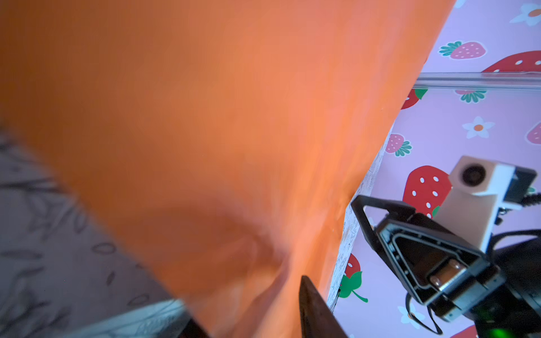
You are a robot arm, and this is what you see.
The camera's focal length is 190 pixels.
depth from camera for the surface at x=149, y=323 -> 6.9 centimeters
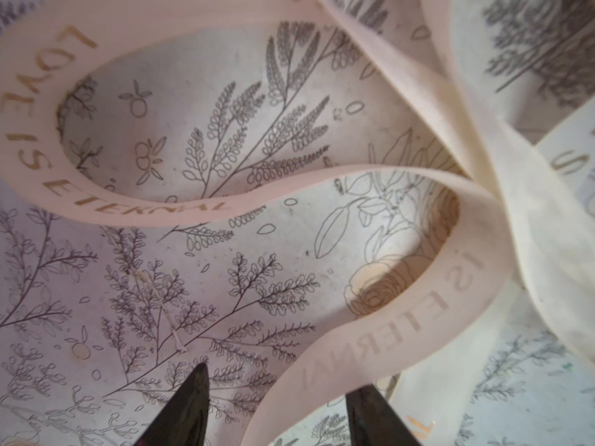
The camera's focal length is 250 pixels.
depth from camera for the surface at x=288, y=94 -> 8.1 centimeters
